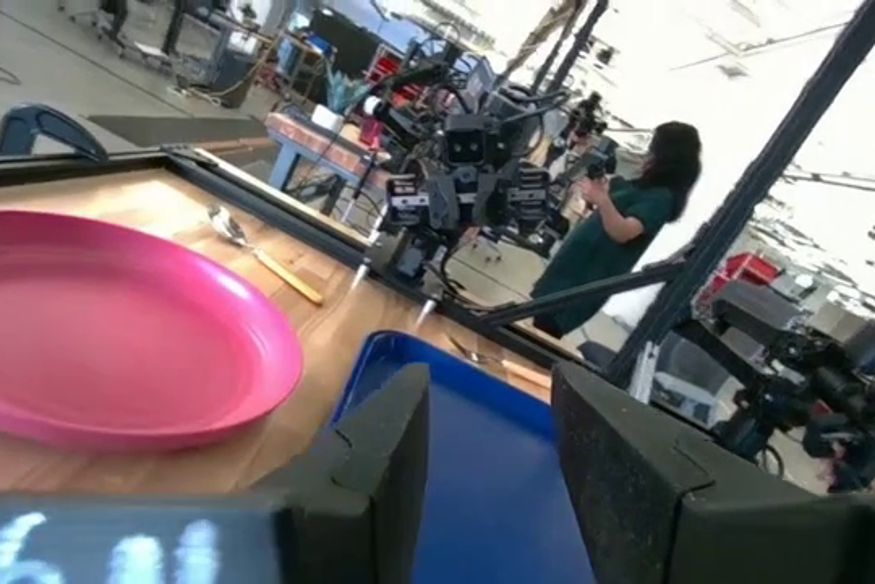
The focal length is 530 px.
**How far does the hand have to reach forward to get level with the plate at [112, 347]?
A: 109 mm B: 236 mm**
B

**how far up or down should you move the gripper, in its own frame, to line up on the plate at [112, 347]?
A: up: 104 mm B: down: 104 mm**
B

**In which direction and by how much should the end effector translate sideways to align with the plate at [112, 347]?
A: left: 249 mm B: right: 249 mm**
A

